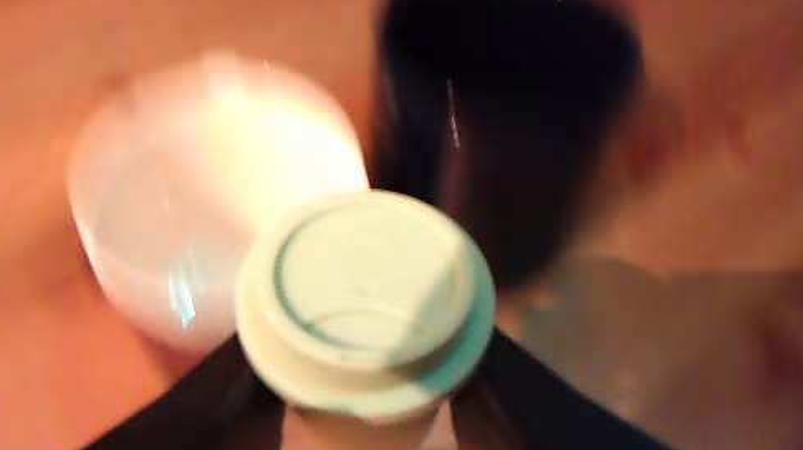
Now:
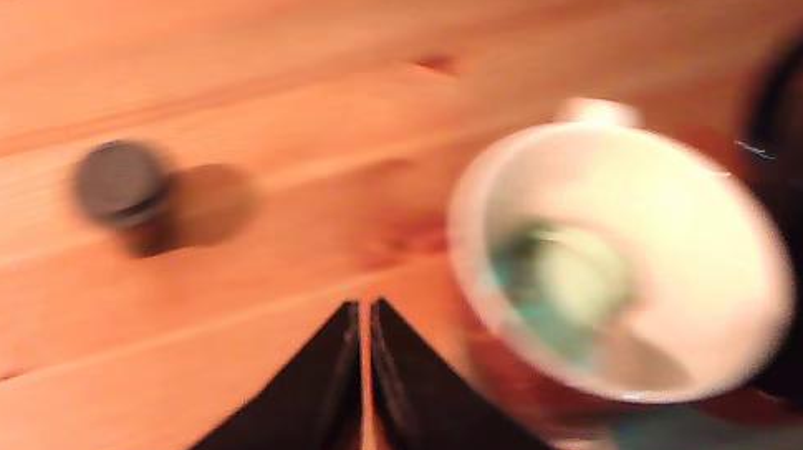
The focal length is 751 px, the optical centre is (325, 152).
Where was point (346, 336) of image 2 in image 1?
on the gripper
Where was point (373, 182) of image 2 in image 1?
[57, 232]
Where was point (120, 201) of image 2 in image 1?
out of view
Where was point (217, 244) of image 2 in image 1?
out of view
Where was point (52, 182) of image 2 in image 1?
out of view
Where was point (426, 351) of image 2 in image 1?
on the gripper
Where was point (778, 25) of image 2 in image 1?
out of view
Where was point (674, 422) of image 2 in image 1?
hidden
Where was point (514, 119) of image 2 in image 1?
hidden
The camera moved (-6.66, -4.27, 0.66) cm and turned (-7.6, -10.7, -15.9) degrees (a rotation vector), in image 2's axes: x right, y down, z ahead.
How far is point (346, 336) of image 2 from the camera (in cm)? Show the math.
In image 1: it moves with the camera, so can't triangulate
Depth ≈ 11.5 cm
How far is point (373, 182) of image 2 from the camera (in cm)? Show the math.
In image 1: (57, 232)
Lens distortion: small
Corrected for the turn = (57, 232) rotated by (7.6, 10.7, 15.9) degrees = (208, 78)
Parallax in x = 208 - 373 = -165 px
Pixels from centre = 208 - 325 = -117 px
Depth = (focal length * move right - pixels from centre * move ahead) / parallax = (751 * (-6.66) - (-117) * 0.66) / (-165) = (-5001.66 - (-77.22)) / (-165) = -4924.44 / (-165) = 29.8 cm
